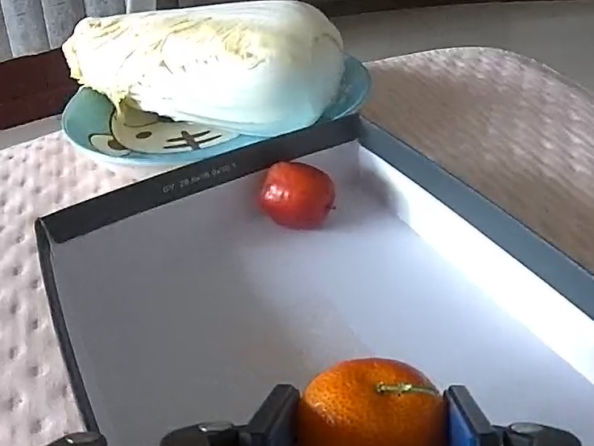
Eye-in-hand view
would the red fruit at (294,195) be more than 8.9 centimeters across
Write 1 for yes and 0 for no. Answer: 0
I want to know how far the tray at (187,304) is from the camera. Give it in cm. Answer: 25.5
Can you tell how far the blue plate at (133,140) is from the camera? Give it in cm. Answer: 37.8
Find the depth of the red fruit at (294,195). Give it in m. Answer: 0.281
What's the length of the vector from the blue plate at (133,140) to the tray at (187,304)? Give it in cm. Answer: 17.7
